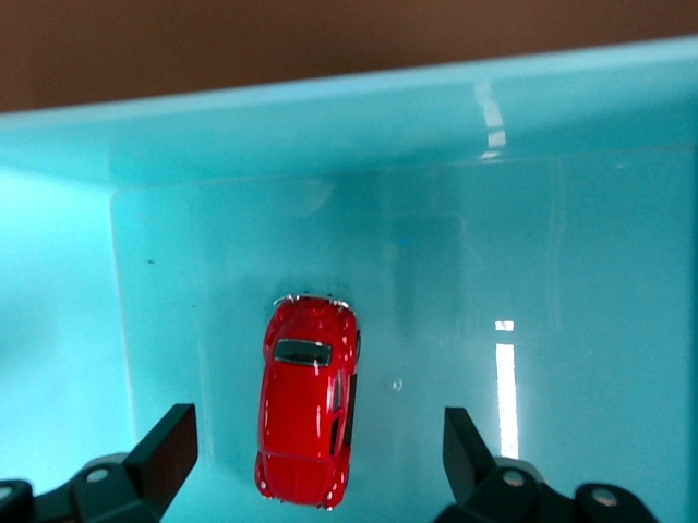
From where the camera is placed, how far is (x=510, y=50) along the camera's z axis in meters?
0.194

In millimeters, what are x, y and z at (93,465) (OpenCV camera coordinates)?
(-67, 53, 108)

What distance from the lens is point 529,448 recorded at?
213mm

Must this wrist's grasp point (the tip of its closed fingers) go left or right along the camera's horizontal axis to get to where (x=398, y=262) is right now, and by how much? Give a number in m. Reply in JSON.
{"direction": "right", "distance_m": 0.034}

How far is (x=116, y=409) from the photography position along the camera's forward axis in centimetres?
23.0

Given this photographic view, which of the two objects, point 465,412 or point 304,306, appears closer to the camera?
point 465,412

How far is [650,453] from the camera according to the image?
0.205m

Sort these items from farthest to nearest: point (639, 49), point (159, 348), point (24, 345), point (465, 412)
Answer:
point (159, 348) > point (24, 345) > point (465, 412) > point (639, 49)

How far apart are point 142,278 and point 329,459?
140mm

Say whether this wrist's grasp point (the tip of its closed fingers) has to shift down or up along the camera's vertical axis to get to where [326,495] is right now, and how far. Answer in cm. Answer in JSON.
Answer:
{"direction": "down", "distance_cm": 4.6}

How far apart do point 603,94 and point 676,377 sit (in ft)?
0.506

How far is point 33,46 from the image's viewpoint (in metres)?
0.227

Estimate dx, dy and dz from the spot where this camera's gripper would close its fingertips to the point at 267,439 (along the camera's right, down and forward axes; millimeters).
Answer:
(-26, 18, 22)

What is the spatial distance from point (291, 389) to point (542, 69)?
0.149 metres

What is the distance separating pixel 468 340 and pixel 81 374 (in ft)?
0.636

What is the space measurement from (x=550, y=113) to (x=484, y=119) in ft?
0.068

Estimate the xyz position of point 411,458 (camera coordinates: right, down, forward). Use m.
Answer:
(0.032, 0.104, 0.223)

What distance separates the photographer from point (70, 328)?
7.97 inches

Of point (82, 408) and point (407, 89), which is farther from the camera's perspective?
point (82, 408)

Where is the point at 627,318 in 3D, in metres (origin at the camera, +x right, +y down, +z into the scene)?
(0.132, 0.026, 0.200)

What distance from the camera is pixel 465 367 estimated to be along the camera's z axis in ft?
0.701

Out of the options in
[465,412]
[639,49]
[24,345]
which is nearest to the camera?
[639,49]

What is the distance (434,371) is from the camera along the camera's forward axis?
0.709ft

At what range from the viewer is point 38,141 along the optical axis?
0.138 m

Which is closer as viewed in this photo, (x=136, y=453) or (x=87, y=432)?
(x=136, y=453)

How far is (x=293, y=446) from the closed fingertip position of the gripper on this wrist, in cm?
3.3

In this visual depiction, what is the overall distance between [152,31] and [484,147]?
0.589 ft
